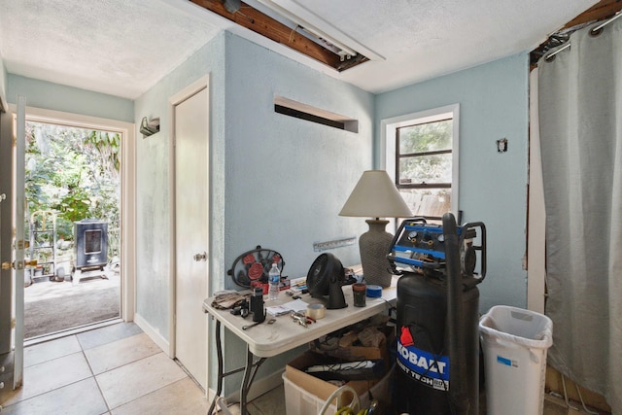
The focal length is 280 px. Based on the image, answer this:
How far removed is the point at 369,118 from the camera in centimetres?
298

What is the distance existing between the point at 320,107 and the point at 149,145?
1.79m

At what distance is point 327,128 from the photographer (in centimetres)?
252

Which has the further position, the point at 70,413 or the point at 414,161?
the point at 414,161

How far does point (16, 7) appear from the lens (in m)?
1.65

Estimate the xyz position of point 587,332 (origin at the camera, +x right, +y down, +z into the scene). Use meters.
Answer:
(1.71, 0.78, 1.75)

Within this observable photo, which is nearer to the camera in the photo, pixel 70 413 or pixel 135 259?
pixel 70 413

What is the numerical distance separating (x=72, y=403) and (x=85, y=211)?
16.1 feet

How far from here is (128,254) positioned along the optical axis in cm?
320

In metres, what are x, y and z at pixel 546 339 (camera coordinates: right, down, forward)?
(1.24, 0.69, 1.49)

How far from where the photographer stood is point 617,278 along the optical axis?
1.57 meters

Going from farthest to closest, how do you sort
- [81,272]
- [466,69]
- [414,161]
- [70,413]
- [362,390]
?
[81,272], [414,161], [466,69], [70,413], [362,390]

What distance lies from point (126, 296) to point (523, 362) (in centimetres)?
364

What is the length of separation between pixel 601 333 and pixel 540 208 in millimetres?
821

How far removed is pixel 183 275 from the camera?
233cm

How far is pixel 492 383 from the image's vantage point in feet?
5.30

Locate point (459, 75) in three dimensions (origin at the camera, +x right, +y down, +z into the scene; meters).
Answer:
(1.28, -1.14, 2.45)

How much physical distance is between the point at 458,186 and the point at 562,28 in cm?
120

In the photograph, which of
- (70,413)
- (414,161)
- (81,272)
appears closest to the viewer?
(70,413)

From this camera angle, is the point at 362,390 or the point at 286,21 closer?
the point at 362,390

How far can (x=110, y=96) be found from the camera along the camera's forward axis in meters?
3.03

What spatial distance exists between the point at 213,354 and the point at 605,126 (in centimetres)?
288

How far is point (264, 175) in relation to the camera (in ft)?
6.77
